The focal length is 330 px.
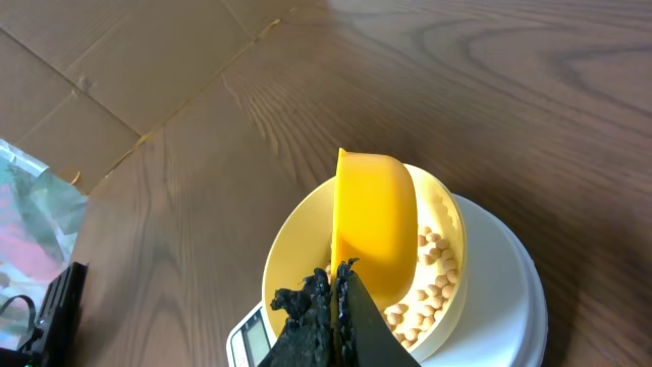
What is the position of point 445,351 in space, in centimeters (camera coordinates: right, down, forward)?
(6.1, 8.5, 16.4)

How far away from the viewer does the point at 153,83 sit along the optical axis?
803 mm

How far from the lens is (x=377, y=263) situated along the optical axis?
0.408 feet

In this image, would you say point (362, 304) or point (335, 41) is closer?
point (362, 304)

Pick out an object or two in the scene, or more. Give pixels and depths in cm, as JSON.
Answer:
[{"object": "pale yellow bowl", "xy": [296, 245], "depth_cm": 22.0}, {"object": "bright yellow scoop", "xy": [376, 218], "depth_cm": 13.0}]

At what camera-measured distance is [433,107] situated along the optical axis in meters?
0.34

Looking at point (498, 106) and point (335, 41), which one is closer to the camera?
point (498, 106)

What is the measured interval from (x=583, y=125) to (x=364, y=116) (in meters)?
0.21

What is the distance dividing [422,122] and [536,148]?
10.9cm

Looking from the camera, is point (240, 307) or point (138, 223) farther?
point (138, 223)

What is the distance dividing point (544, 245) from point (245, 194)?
0.33 m

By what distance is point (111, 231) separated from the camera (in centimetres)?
60.5

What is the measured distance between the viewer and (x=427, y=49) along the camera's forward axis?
40.6 cm

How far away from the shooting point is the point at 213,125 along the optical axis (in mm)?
645

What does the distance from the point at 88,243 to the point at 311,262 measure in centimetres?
61.4

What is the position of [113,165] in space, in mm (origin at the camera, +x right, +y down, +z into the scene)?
(-547, -42, 859)

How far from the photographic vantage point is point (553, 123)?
25.2 centimetres

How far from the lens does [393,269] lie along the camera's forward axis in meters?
0.12
